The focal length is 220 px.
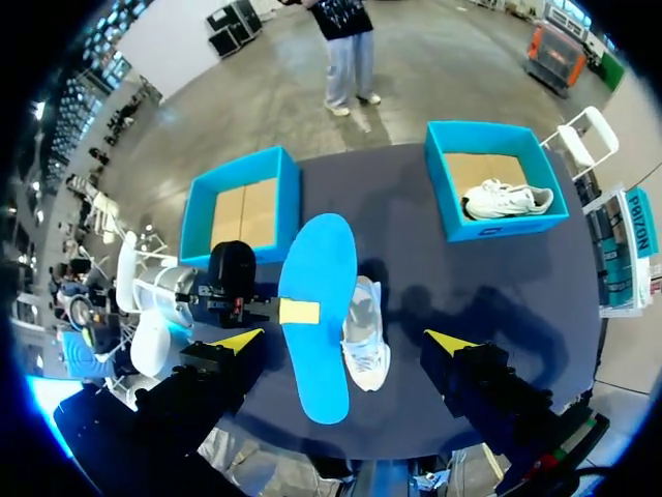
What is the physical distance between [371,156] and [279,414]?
863 mm

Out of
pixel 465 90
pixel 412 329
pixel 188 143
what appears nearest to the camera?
pixel 412 329

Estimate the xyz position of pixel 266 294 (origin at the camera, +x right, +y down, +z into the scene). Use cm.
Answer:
(-23.3, 11.8, 60.8)

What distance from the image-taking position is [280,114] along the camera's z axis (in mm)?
1828

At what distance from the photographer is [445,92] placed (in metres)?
1.544

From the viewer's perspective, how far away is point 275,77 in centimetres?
206.4

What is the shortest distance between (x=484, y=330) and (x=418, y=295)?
0.217 metres

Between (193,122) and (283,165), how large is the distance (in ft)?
10.732

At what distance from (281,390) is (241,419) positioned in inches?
9.87

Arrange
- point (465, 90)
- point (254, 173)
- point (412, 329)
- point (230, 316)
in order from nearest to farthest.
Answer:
1. point (230, 316)
2. point (412, 329)
3. point (254, 173)
4. point (465, 90)

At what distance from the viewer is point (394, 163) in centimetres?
61.6

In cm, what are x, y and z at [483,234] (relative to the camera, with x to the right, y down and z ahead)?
(35.2, -5.1, 47.3)

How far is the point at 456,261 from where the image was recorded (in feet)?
1.715

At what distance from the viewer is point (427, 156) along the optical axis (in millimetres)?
571

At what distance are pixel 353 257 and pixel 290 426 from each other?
63.0cm

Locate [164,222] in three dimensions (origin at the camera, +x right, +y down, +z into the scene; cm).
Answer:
(-214.0, -38.6, 191.4)

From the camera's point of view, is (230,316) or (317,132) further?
(317,132)

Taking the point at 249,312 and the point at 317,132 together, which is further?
the point at 317,132

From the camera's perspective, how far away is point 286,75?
6.657 feet

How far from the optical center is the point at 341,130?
1624 millimetres

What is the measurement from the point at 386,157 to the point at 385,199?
0.485 feet

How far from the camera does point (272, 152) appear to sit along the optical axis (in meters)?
0.550

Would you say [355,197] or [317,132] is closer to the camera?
[355,197]
